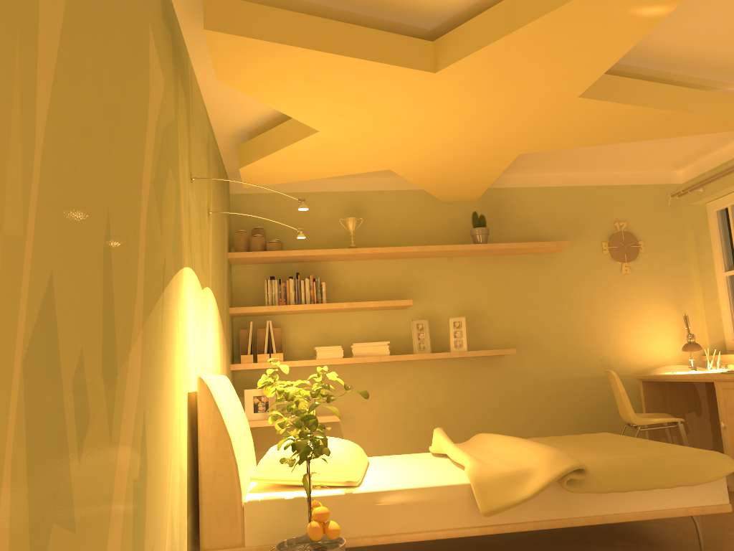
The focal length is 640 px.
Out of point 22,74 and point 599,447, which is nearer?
point 22,74

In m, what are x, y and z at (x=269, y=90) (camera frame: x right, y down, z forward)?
(-0.44, -0.84, 2.89)

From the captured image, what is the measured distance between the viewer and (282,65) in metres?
2.66

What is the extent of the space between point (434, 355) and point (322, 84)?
2.40 meters

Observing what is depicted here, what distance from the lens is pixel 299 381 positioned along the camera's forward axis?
2.43 m

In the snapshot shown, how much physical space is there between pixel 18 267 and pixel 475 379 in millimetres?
4271

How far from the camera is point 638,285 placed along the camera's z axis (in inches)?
206

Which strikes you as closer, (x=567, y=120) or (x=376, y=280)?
(x=567, y=120)

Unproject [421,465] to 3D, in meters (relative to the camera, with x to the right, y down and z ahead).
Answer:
(0.28, 0.96, 3.22)

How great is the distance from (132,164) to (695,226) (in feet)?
16.1

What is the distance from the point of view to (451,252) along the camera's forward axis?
16.1 ft

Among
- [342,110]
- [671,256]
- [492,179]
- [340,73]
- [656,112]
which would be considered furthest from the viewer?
[671,256]

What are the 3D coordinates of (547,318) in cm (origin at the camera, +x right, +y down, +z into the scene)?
(145, 35, 510)

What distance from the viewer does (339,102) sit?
121 inches

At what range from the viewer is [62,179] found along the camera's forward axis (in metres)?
1.23

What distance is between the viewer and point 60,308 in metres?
1.19

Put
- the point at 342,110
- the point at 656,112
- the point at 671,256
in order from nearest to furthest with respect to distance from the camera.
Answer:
the point at 342,110 → the point at 656,112 → the point at 671,256

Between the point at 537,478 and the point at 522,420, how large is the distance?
94.4 inches

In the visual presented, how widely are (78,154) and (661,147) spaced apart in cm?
450

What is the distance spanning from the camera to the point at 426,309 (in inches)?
197

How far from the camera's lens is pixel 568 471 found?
2.58 m

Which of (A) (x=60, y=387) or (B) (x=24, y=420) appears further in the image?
(A) (x=60, y=387)

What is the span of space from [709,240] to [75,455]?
211 inches
